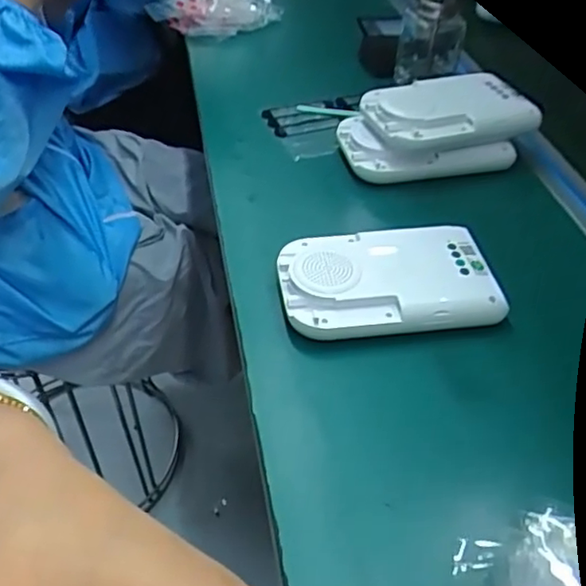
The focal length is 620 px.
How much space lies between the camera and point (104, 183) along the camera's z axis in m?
0.783

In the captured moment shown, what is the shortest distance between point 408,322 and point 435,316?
0.019 meters

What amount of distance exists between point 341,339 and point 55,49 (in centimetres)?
37.3

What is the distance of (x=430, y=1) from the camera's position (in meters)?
0.602

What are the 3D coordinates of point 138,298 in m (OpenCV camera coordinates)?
(-0.192, 0.007, 0.774)

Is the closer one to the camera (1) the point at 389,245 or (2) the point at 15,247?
(1) the point at 389,245

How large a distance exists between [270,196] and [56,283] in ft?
0.981

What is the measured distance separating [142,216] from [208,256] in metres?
0.097

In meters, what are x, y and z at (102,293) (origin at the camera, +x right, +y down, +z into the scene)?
(-0.219, 0.000, 0.714)

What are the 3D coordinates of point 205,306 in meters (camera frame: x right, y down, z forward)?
(-0.115, 0.017, 0.819)

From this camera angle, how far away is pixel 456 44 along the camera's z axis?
2.092 ft

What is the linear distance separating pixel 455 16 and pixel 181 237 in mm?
413

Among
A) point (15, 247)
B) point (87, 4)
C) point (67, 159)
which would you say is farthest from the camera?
point (87, 4)

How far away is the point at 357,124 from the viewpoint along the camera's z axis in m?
0.582

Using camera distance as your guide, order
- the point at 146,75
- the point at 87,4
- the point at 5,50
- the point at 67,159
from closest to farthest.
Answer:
the point at 5,50 → the point at 67,159 → the point at 87,4 → the point at 146,75

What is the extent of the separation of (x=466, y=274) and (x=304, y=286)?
0.376 feet

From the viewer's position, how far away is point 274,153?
0.580 metres

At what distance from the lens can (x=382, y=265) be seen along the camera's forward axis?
443 millimetres

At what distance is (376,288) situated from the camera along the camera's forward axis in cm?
42.6

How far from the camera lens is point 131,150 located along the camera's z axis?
0.840 metres

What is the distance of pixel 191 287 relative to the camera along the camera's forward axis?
0.815 m

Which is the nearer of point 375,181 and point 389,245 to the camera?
point 389,245
